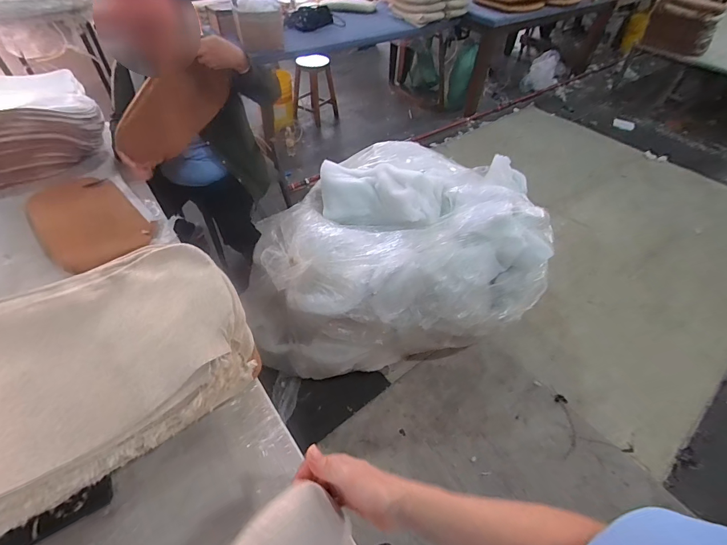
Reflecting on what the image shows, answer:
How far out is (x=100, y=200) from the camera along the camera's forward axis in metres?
1.012

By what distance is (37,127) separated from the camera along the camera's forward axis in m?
1.094

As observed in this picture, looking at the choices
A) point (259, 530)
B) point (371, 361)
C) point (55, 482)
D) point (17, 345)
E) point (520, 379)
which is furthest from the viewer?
point (520, 379)

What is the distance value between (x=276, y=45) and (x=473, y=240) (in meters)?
1.734

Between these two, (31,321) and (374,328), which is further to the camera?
(374,328)

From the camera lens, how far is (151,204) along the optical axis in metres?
1.117

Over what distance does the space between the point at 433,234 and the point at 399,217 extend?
178mm

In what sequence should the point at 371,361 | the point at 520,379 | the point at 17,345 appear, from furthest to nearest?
the point at 520,379 → the point at 371,361 → the point at 17,345

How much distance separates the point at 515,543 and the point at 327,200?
1.405m

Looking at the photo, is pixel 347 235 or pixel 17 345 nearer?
pixel 17 345

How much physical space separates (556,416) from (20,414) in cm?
159.0

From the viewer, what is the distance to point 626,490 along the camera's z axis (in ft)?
4.128

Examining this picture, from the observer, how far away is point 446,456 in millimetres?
1320

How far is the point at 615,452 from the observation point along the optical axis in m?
1.346

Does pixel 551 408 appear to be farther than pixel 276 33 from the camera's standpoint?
No

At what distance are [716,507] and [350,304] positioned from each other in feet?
4.733

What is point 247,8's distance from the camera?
198.5 cm

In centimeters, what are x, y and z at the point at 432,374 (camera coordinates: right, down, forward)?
(30.2, 44.7, 157.6)

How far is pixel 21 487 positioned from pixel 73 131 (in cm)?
111.8

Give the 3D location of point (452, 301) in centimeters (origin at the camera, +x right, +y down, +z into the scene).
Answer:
(30.2, 9.7, 121.3)

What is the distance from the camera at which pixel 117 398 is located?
1.747ft

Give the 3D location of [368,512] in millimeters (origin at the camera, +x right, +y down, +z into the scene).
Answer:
(6, 283, 423)

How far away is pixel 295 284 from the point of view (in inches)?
48.13
